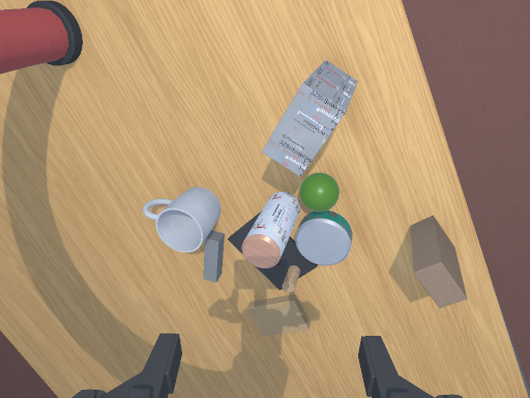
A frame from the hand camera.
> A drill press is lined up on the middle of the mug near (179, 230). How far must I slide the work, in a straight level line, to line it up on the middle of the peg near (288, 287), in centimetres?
19.3
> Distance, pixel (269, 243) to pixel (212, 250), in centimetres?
20.0
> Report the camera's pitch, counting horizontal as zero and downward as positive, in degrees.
58
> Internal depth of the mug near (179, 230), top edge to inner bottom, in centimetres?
7.8
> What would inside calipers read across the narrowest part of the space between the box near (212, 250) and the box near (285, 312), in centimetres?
7.7
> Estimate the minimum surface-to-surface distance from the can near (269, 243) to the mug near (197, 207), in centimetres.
8.0
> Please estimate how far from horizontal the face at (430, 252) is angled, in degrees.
90
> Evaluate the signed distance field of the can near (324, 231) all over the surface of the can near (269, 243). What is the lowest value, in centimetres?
0.9
